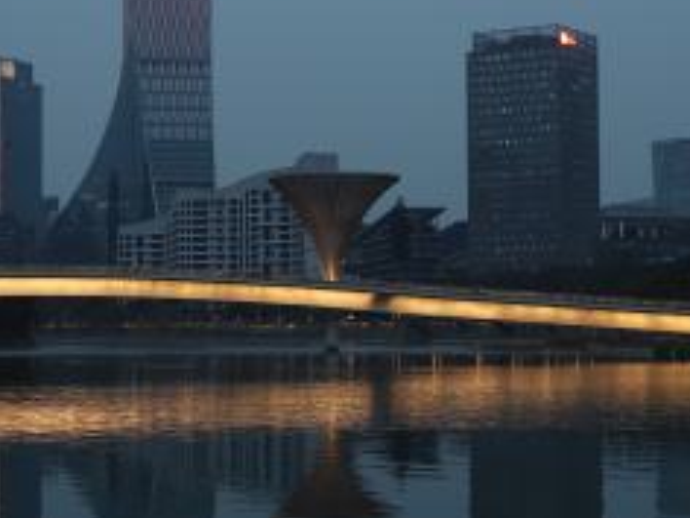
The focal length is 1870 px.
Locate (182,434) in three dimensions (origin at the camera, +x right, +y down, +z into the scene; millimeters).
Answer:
(-3551, 3839, 40960)

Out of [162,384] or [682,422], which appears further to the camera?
[162,384]

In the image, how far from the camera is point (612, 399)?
5696 centimetres

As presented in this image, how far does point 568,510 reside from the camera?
2545cm

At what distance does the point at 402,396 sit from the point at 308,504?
34089 mm

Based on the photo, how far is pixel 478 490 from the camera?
28.5 metres

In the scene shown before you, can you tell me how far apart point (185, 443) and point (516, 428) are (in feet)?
28.1

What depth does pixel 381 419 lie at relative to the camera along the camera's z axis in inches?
1855

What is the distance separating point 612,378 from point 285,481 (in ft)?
154

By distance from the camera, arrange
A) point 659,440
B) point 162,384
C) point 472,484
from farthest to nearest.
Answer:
point 162,384 → point 659,440 → point 472,484

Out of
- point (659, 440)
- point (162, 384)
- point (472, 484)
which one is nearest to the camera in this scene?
point (472, 484)

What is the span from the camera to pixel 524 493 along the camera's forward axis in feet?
91.1

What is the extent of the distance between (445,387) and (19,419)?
79.0ft

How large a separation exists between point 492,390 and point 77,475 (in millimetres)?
34672

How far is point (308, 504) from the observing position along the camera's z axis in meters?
26.5

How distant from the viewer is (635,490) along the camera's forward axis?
92.7ft

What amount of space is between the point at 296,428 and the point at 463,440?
5480 millimetres

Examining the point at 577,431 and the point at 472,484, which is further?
the point at 577,431

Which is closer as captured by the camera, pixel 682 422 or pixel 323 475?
pixel 323 475

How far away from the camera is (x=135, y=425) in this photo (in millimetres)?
44326

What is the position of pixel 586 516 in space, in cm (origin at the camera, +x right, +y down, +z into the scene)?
(317, 338, 2480)

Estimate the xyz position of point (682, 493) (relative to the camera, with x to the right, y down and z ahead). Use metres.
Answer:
(4.97, 3.45, 27.82)

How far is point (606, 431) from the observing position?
41.4 meters
